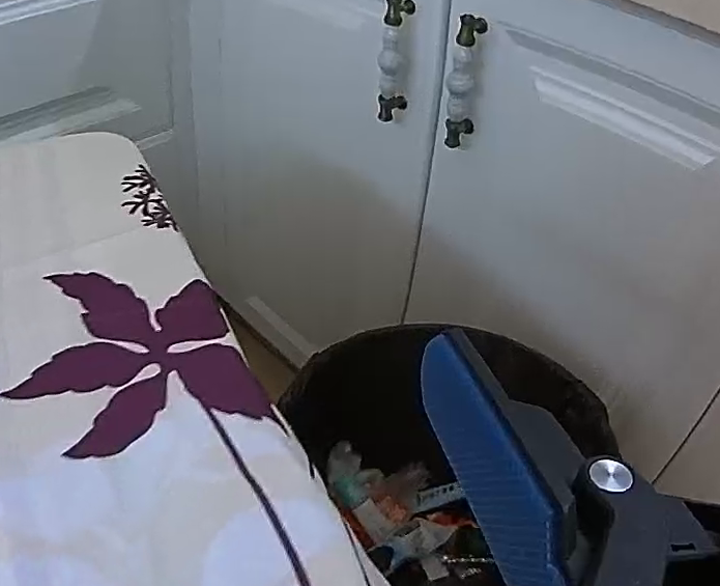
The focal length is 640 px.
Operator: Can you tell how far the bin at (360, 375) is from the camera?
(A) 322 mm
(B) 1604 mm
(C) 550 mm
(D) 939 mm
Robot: C
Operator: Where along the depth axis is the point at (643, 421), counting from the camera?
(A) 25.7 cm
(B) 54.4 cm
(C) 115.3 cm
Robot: B
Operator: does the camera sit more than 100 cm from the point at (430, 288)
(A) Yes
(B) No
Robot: B
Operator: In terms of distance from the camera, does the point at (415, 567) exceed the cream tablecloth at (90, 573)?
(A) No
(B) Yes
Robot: B
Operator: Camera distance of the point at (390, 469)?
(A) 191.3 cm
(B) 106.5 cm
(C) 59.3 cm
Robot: C
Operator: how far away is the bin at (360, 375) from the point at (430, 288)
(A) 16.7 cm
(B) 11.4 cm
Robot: A
